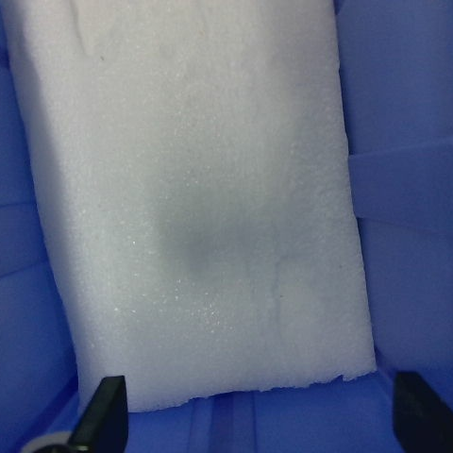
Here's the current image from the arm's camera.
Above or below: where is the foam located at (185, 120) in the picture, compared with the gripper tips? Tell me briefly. In the picture, the foam located at (185, 120) is above the gripper tips.
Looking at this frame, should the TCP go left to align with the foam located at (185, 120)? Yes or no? Yes
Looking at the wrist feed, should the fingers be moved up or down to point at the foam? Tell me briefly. The gripper should go up.
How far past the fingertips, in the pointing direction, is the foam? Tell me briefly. Still 8.2 centimetres.
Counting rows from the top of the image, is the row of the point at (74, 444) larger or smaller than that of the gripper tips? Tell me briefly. The row number is larger for the point at (74, 444).
